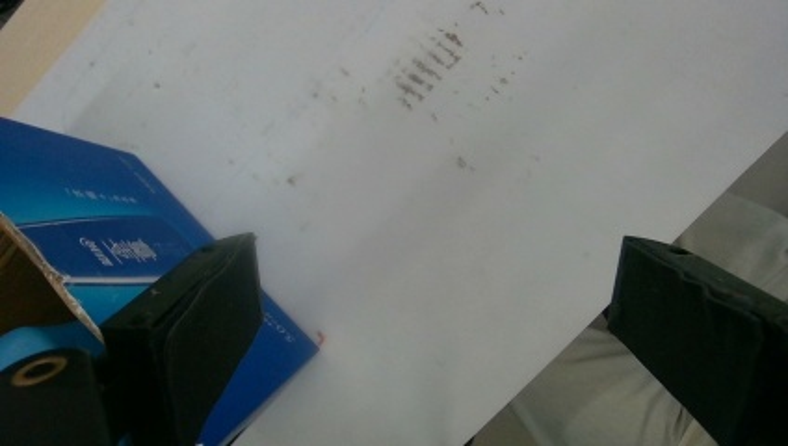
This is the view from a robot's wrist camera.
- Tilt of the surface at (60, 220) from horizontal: 89 deg
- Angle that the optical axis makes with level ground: 84 deg
